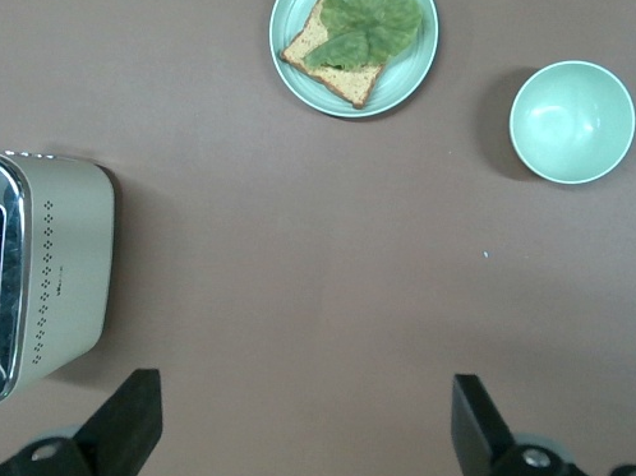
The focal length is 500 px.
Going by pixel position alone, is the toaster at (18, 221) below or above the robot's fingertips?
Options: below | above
above

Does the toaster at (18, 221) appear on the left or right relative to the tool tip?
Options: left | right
left

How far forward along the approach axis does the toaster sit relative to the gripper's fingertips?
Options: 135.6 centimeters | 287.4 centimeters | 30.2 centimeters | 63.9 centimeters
30.2 centimeters

